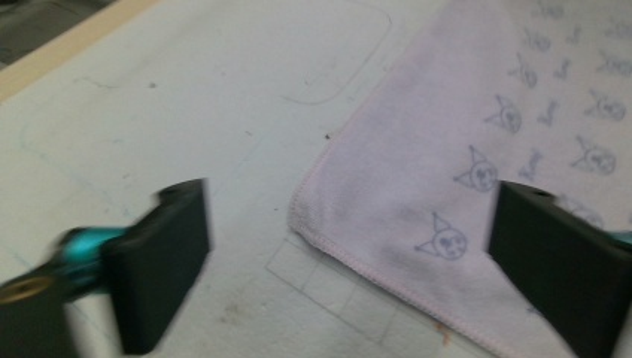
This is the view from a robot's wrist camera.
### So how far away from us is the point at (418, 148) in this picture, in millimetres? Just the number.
221

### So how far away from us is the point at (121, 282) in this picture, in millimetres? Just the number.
63

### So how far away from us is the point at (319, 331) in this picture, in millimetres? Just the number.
162

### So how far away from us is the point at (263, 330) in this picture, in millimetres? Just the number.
164

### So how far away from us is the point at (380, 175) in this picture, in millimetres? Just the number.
210

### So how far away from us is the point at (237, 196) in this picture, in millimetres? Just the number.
205

